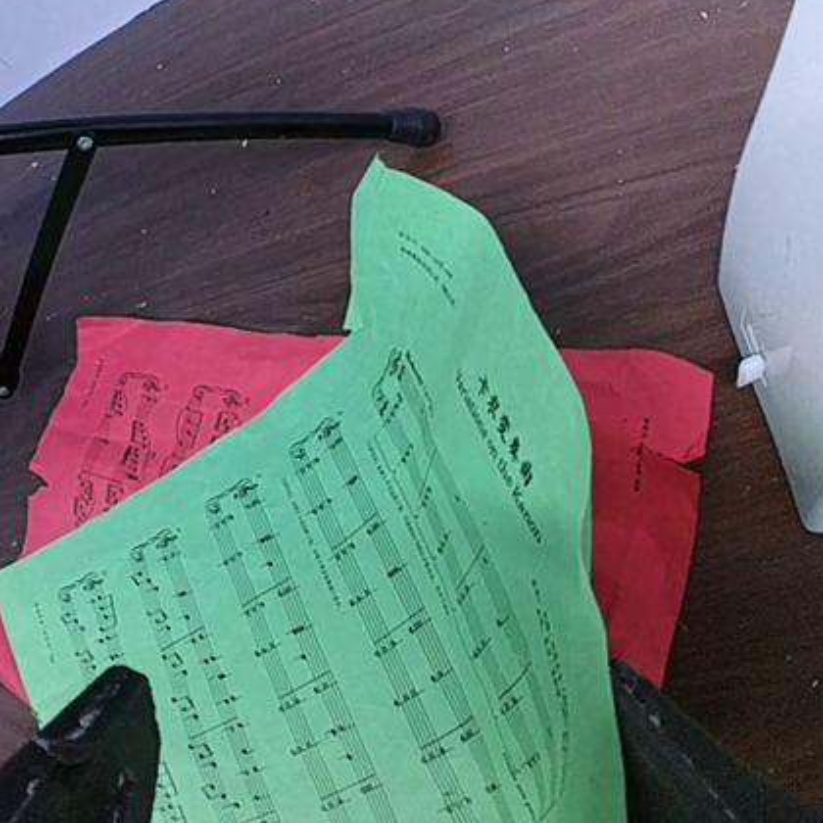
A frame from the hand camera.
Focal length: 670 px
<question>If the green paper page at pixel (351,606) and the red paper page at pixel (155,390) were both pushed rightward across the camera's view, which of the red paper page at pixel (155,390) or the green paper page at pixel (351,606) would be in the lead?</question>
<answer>the green paper page</answer>
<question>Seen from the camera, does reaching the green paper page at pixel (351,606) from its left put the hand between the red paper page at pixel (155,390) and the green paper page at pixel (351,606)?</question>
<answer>yes</answer>
